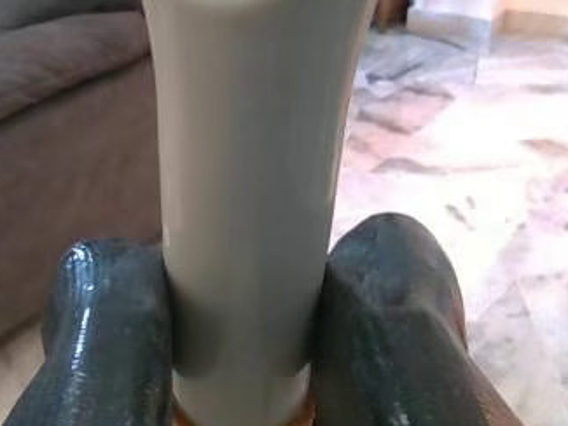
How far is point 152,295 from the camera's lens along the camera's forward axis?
3.12 inches

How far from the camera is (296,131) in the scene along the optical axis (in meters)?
0.073

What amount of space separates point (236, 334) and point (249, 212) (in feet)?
0.061

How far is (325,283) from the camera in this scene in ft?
0.293

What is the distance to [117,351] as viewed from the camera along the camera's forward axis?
67 millimetres

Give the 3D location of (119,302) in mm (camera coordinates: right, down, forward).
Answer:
(-18, 10, 75)

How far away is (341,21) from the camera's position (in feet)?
0.223

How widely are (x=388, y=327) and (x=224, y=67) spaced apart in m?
0.031

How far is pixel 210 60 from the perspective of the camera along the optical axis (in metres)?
0.068

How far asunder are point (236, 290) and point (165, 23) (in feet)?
0.106

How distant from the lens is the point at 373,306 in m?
0.079

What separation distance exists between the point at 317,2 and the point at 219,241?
0.029 meters

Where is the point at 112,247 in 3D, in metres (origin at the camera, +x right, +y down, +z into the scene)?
(-0.022, 0.004, 0.091)

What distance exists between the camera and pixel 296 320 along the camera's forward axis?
9.0 cm

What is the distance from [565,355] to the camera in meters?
1.261

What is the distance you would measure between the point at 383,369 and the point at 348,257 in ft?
0.073

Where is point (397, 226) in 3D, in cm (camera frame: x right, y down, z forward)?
(1.4, 0.2, 9.5)
